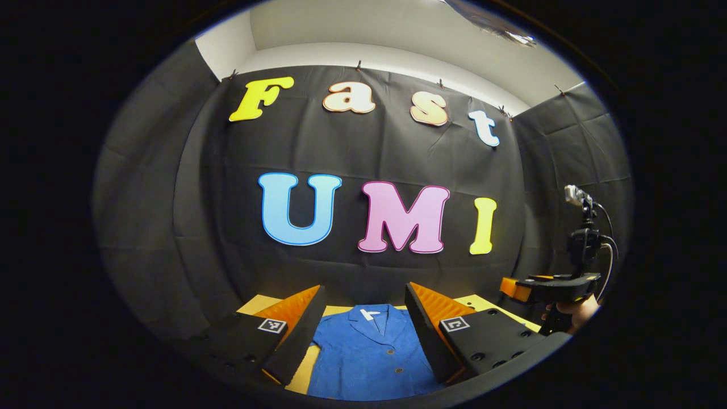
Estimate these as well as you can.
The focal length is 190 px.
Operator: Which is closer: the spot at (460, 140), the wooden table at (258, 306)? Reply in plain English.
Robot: Of the spot at (460, 140) and the wooden table at (258, 306), the camera is closer to the wooden table at (258, 306).
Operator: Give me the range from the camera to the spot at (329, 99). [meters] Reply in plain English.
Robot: The spot at (329, 99) appears at a camera distance of 0.647 m.
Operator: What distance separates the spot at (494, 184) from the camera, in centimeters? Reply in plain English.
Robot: Seen from the camera, the spot at (494, 184) lies at a depth of 71.2 cm.
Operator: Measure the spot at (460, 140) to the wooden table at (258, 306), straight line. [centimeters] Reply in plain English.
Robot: The actual distance between the spot at (460, 140) and the wooden table at (258, 306) is close to 123.8 cm.
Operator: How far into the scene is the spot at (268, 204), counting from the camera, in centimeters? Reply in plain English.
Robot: The camera is separated from the spot at (268, 204) by 65.7 cm.
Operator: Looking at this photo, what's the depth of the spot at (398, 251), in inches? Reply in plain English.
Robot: The distance from the camera to the spot at (398, 251) is 27.6 in.
